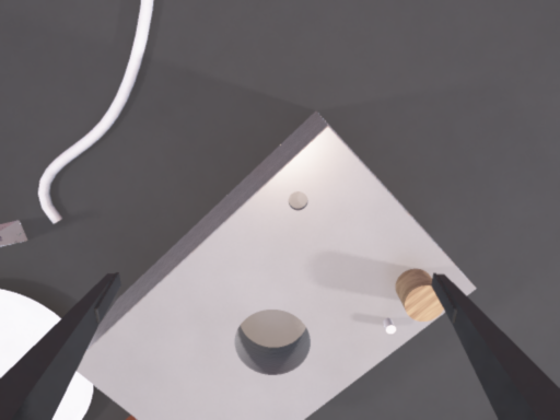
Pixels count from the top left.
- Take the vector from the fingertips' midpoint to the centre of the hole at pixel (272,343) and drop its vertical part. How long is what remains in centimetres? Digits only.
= 7.1
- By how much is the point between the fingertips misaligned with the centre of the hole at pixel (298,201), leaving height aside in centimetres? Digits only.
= 1.1
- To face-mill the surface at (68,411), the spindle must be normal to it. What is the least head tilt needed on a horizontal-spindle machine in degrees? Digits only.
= 65
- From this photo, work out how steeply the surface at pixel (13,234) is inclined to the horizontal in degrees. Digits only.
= 90
